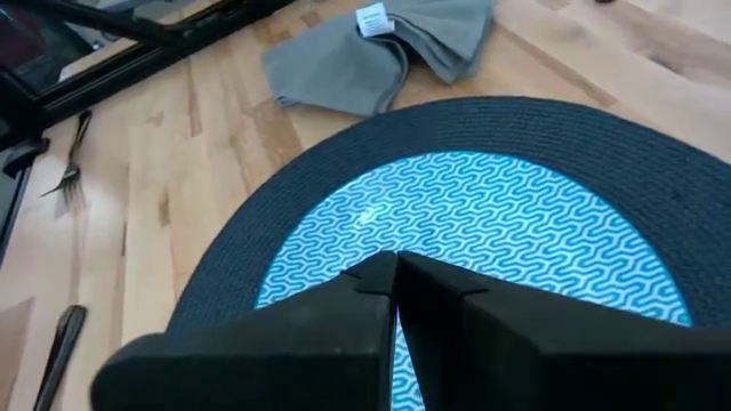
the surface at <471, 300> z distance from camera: 6.1cm
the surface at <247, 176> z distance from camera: 32.9cm
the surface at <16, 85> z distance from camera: 47.6cm
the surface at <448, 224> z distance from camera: 22.9cm
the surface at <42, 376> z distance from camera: 26.6cm
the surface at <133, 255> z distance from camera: 31.3cm
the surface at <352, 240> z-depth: 24.1cm
